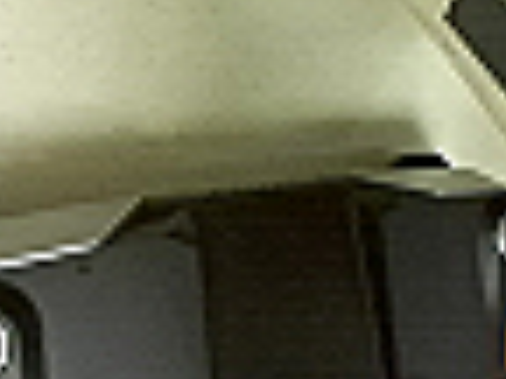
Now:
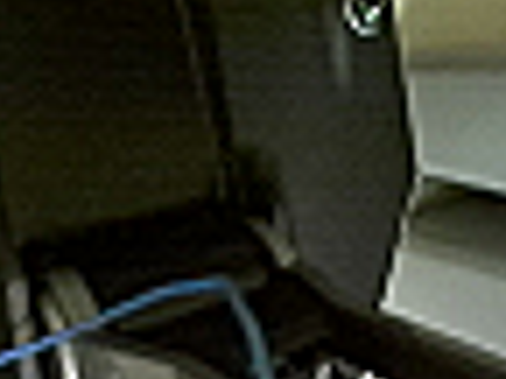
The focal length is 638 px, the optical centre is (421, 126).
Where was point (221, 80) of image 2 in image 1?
[389, 320]
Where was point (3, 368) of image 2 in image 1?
out of view
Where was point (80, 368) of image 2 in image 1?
out of view
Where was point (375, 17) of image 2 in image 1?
out of view
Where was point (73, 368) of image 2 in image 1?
out of view
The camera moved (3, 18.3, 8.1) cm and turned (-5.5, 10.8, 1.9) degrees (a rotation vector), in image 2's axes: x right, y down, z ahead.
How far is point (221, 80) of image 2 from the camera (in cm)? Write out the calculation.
Same point in image 1: (389, 320)
Lens distortion: small
Without the rotation = (389, 320) rotated by (5.5, -10.8, -1.9) degrees = (274, 262)
Disparity in y = 262 - 80 = 182 px
Pixels from centre = 262 - 126 = 136 px
Depth = (focal length * move down - pixels from centre * move ahead) / disparity = (638 * 18.3 - 136 * 8.1) / 182 = (11675.4 - 1101.6) / 182 = 10573.8 / 182 = 58.1 cm
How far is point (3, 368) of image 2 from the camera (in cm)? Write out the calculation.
Same point in image 1: out of view, so can't triangulate
Estimated depth: about 41.9 cm
